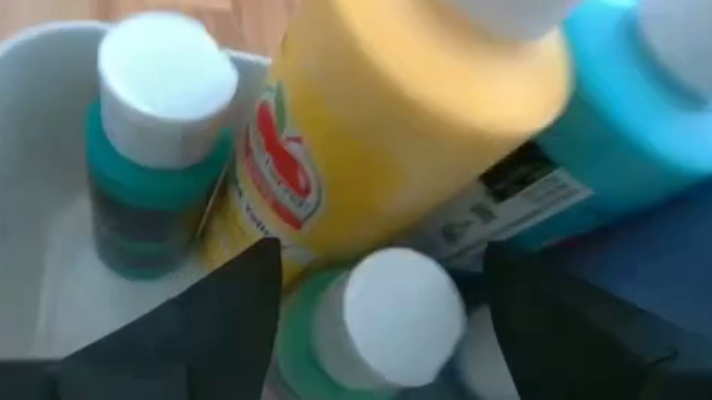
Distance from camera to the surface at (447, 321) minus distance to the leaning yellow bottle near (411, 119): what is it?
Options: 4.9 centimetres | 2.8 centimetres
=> 2.8 centimetres
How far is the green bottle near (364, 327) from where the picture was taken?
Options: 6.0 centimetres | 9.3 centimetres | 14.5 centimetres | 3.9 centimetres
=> 9.3 centimetres
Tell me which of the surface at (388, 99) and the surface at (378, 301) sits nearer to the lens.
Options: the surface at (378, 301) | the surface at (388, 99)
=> the surface at (388, 99)
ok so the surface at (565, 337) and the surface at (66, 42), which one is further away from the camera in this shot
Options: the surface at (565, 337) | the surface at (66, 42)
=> the surface at (66, 42)
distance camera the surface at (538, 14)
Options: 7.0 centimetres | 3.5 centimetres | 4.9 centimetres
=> 7.0 centimetres
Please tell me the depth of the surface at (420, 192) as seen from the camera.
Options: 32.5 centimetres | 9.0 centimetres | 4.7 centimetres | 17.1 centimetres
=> 9.0 centimetres
